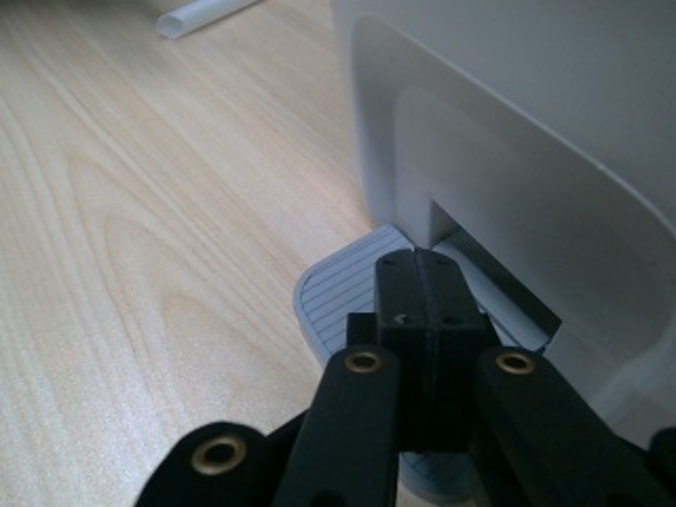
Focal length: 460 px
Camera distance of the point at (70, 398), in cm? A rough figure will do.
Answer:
Looks like 12 cm.
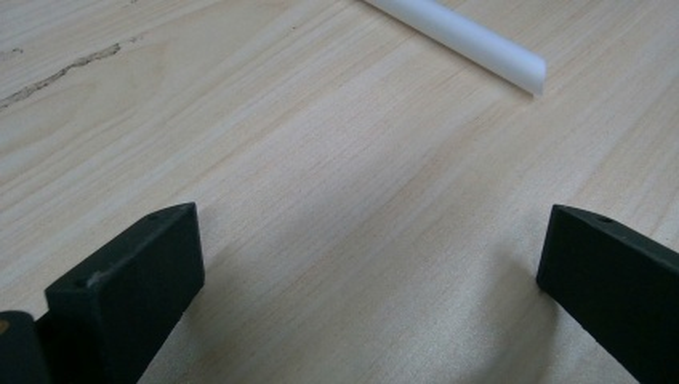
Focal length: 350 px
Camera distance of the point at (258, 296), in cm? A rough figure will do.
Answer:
Looks like 9 cm.
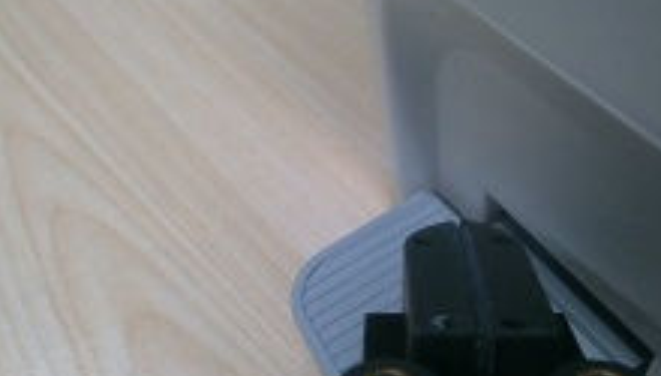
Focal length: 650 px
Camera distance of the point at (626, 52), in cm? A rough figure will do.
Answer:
Looks like 6 cm.
